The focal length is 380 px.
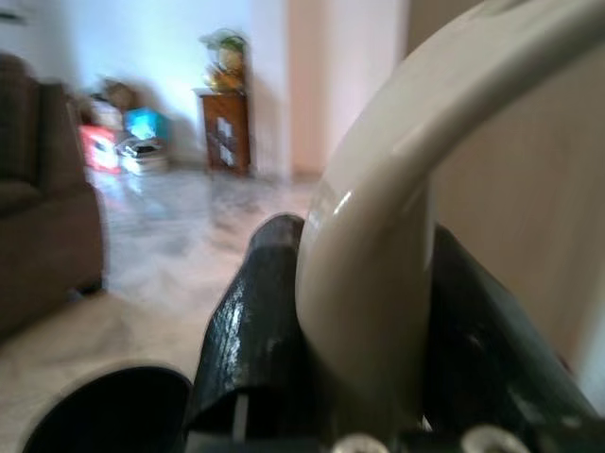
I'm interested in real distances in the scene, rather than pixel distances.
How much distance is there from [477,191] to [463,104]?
0.834 m

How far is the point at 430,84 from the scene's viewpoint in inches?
3.06

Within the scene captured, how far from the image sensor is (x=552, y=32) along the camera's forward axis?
6.3 centimetres

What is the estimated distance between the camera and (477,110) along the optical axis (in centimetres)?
7.1

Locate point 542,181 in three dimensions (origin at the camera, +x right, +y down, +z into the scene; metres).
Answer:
(0.489, -0.082, 0.781)

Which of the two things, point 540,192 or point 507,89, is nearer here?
point 507,89

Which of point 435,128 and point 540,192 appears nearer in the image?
point 435,128

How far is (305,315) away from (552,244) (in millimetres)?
921

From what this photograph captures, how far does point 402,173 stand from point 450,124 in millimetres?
13

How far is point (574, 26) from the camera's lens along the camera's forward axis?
62mm

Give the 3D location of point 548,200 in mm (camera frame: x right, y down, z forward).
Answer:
(508, -44, 789)

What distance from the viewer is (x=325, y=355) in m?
0.063

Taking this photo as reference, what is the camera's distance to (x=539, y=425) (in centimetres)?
6.8

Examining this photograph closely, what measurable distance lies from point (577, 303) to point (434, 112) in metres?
0.974

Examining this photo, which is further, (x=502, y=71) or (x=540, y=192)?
(x=540, y=192)

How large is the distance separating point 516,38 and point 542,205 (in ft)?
2.833

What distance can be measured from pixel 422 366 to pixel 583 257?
930 mm

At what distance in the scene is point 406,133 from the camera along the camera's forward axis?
7.8 centimetres

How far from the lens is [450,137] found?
74mm

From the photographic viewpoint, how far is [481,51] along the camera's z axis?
7.0 centimetres

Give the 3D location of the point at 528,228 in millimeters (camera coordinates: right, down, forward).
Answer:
(484, 16, 819)
